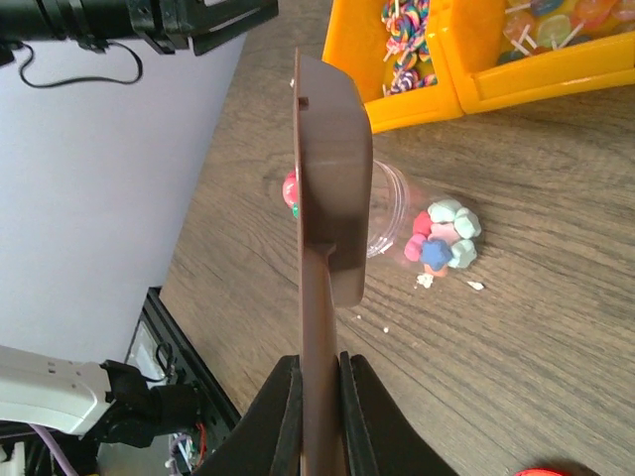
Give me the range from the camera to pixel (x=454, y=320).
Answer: The camera is 12 inches from pixel (x=454, y=320).
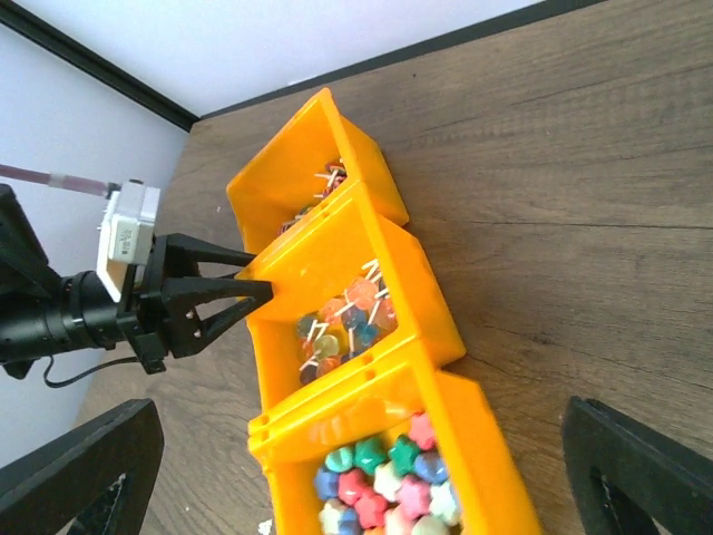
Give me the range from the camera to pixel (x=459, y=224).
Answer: The camera is 13 inches from pixel (x=459, y=224).
